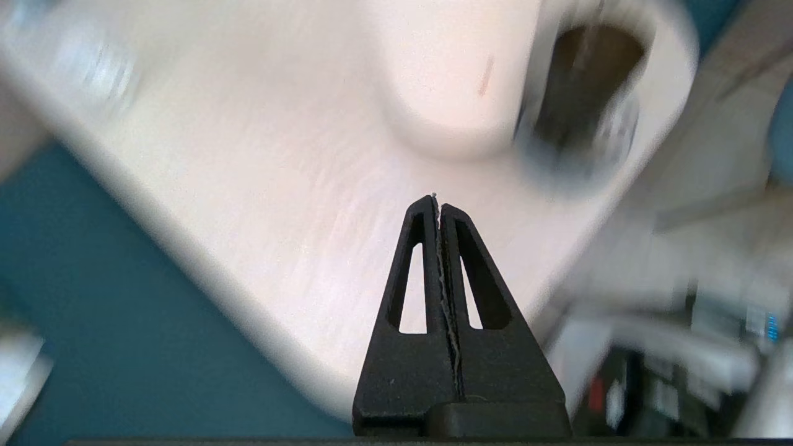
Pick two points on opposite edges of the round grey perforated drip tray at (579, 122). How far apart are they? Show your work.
True size ≈ 15.1 cm
Endpoints: (553, 183), (621, 30)
Size in the image = √((621 - 553)² + (183 - 30)²) = 167 px
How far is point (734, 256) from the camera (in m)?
1.08
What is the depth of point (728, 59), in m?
1.26
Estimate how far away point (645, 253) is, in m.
1.11
